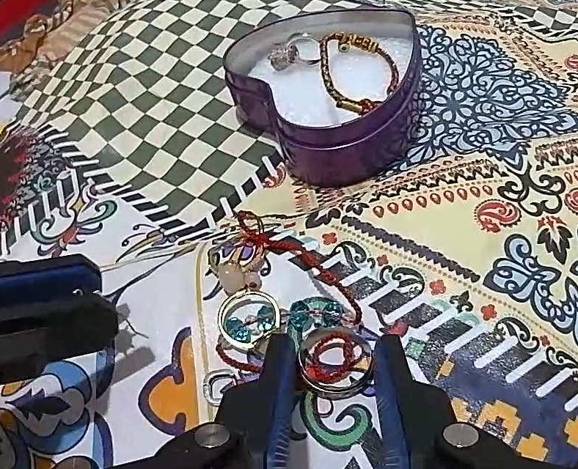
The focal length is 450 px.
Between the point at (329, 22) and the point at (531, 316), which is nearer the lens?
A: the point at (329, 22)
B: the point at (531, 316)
B
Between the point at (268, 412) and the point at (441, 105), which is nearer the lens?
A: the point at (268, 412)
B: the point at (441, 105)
A
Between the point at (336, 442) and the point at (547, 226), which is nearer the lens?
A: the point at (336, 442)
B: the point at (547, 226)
A
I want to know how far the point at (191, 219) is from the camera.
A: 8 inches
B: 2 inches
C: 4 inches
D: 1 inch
A
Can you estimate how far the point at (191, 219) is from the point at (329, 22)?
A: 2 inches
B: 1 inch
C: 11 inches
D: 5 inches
D
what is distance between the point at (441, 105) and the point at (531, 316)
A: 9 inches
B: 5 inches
B
